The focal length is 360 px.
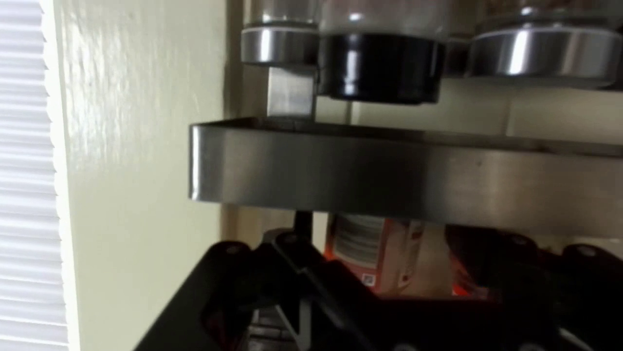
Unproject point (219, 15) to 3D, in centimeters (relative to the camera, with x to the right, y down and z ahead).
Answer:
(-4.4, -7.6, 16.8)

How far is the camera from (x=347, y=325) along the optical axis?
0.077 meters

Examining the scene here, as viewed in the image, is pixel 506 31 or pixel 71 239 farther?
pixel 71 239

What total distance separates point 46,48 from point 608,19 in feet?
1.151

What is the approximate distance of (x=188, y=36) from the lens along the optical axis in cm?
17.1

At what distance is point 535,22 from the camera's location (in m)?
0.107

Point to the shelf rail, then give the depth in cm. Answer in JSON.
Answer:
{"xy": [331, 168], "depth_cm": 11.0}

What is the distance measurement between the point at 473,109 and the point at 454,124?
0.012 metres

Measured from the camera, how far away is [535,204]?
11.0 cm

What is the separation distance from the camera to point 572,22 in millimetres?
105

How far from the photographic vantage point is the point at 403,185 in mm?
110

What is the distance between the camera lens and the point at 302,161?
0.363 feet

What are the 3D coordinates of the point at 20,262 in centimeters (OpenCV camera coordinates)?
(-26.3, 7.7, 32.0)

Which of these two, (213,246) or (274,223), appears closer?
(213,246)

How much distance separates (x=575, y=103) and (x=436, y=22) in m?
0.113

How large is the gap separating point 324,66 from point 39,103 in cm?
28.5

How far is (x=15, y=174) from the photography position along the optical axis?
305mm

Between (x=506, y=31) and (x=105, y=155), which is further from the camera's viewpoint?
(x=105, y=155)

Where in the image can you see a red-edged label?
(360,243)
